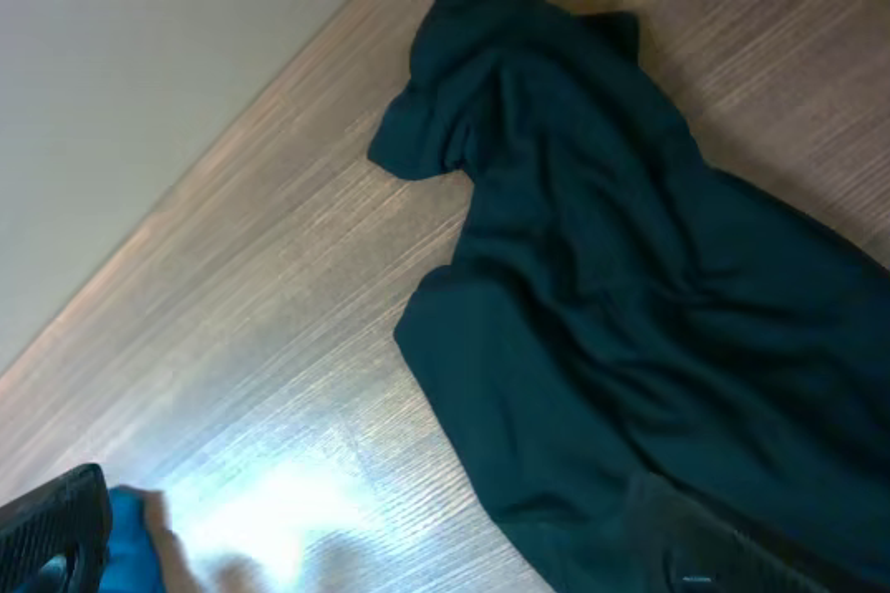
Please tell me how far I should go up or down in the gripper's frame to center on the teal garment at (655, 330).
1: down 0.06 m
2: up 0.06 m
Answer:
1
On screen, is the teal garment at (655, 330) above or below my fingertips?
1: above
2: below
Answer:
1
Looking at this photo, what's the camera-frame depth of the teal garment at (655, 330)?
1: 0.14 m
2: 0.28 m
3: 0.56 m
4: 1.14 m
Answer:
2
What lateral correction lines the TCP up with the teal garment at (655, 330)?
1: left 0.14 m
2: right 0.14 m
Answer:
2
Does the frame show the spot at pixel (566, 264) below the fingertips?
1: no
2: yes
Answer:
1
